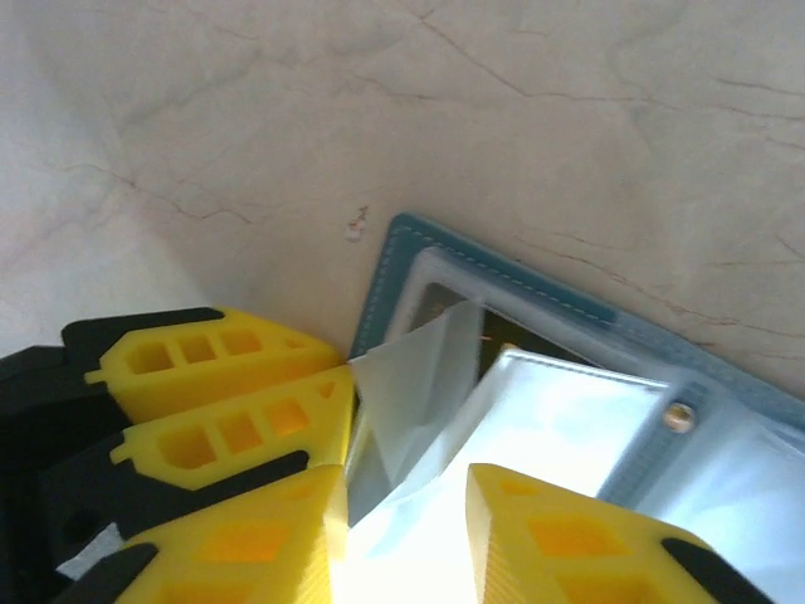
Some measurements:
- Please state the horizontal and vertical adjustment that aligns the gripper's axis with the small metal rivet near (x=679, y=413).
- You'd go 5.9 cm to the right and 0.6 cm up.
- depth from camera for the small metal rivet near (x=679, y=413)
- Around 10.4 cm.
